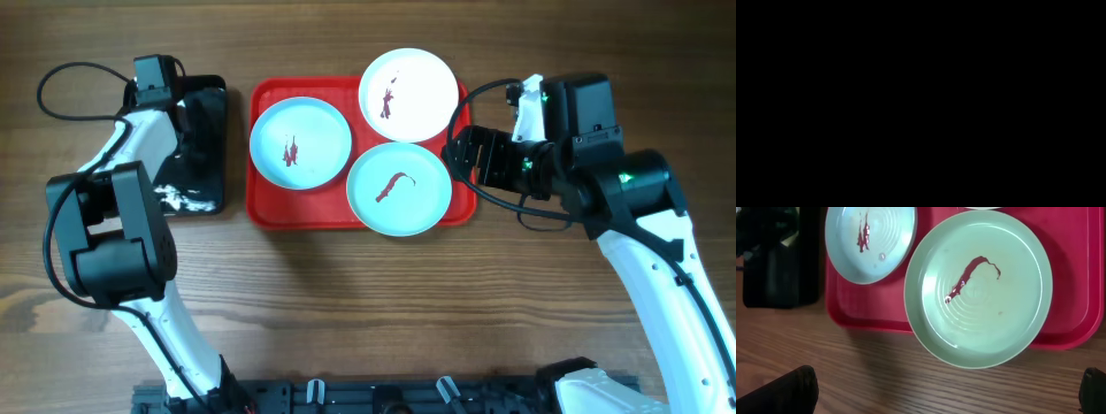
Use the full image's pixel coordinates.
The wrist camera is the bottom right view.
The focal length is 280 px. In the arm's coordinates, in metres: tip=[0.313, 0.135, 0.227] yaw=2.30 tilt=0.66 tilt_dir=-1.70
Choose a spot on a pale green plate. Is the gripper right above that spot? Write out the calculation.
Pale green plate: pixel (978, 287)
Where the gripper would land: (1042, 324)
Error right in the image ~ -0.077 m
Error up in the image ~ 0.039 m
Image right, in the arm's axes = (cos(yaw), sin(yaw)) = (cos(2.30), sin(2.30)) = (-0.666, 0.746)
Image up, in the arm's axes = (-sin(yaw), cos(yaw)) = (-0.746, -0.666)
Move = error right * image right + error up * image up = -0.077 * (-0.666, 0.746) + 0.039 * (-0.746, -0.666) = (0.022, -0.083) m
Goal = tip + move = (0.313, 0.135) + (0.022, -0.083) = (0.335, 0.052) m
Length of the move = sqrt(0.022**2 + (-0.083)**2) = 0.086 m
Lined up (within 0.02 m)? 0.086 >= 0.02, so no
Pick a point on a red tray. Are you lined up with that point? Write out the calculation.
Red tray: pixel (1078, 309)
Where the gripper would land: (1042, 324)
Error right in the image ~ 0.033 m
Error up in the image ~ 0.015 m
Image right, in the arm's axes = (cos(yaw), sin(yaw)) = (cos(2.30), sin(2.30)) = (-0.666, 0.746)
Image up, in the arm's axes = (-sin(yaw), cos(yaw)) = (-0.746, -0.666)
Move = error right * image right + error up * image up = 0.033 * (-0.666, 0.746) + 0.015 * (-0.746, -0.666) = (-0.033, 0.015) m
Goal = tip + move = (0.313, 0.135) + (-0.033, 0.015) = (0.280, 0.150) m
Length of the move = sqrt((-0.033)**2 + 0.015**2) = 0.036 m
Lined up (within 0.02 m)? 0.036 >= 0.02, so no
